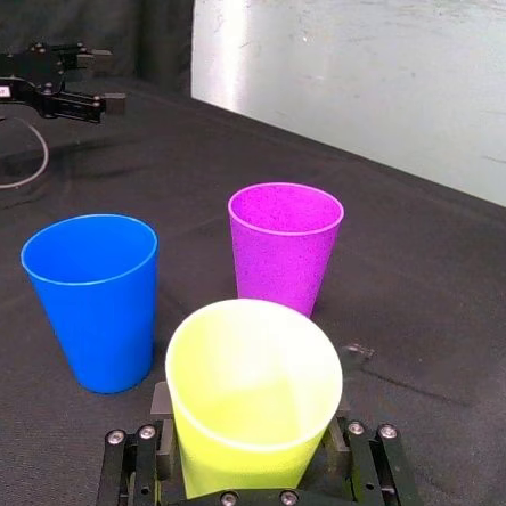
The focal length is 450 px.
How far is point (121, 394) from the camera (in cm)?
24.4
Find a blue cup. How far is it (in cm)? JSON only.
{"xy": [97, 299], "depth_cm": 19.3}
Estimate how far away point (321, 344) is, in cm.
16.4
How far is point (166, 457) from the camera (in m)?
0.152
